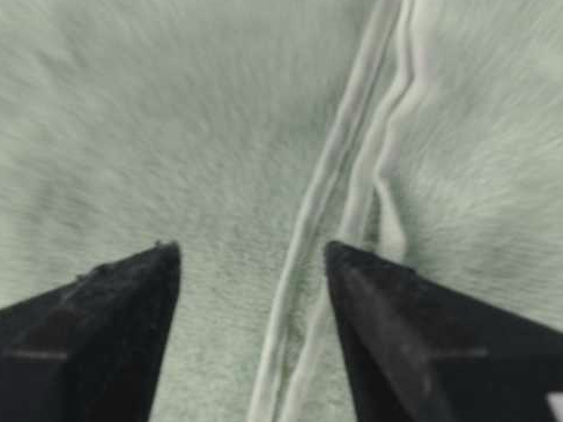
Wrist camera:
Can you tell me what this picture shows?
Two dark gripper fingers reach in over a soft cloth with pale edges running down it.
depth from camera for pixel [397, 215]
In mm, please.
214 millimetres.
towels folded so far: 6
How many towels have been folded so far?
6 towels have been folded so far.
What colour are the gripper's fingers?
The gripper's fingers are black.
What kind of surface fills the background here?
Soft, fuzzy-looking fabric
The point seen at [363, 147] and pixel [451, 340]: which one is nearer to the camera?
Pixel [451, 340].
